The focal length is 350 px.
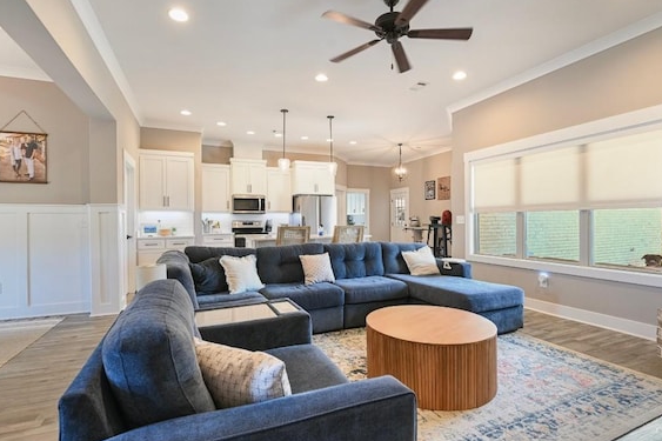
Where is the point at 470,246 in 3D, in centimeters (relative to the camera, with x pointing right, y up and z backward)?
(214, -40, -522)

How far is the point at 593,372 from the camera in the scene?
2.47m

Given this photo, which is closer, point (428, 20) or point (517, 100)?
point (428, 20)

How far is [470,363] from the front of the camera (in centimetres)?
205

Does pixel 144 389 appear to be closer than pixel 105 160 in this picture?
Yes

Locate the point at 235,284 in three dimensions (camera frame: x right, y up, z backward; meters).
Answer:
(-0.92, -0.62, -3.42)

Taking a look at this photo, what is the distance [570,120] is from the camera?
3817mm

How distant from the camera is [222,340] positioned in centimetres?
201

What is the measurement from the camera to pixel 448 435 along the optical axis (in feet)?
5.96

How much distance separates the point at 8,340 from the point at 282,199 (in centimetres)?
511

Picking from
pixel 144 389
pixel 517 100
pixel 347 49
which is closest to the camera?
pixel 144 389

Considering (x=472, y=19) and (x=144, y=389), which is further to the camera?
(x=472, y=19)

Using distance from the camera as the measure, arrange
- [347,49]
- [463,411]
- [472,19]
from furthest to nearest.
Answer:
[347,49], [472,19], [463,411]

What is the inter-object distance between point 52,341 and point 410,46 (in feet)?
15.1

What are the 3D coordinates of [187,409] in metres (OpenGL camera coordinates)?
(-0.38, -0.51, -0.94)

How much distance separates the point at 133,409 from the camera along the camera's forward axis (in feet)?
3.03

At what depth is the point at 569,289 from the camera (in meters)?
3.86

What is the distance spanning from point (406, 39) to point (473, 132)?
2165 mm

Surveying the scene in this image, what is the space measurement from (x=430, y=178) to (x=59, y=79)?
24.1 feet

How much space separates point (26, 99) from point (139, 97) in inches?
48.2

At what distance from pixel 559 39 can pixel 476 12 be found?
1.14 metres

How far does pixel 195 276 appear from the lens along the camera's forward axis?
3408 mm

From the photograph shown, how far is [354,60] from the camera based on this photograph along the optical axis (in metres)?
3.87
